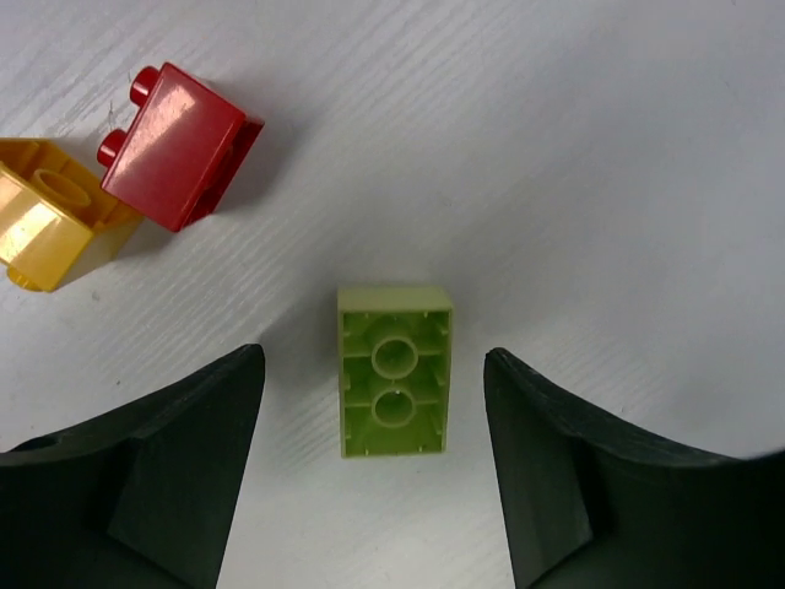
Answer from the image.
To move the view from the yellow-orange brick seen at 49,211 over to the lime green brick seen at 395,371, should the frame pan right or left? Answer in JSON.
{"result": "right"}
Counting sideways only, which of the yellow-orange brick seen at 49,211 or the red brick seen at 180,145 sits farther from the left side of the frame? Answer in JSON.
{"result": "the red brick"}
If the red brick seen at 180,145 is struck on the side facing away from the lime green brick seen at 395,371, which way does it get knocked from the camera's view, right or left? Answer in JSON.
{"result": "right"}
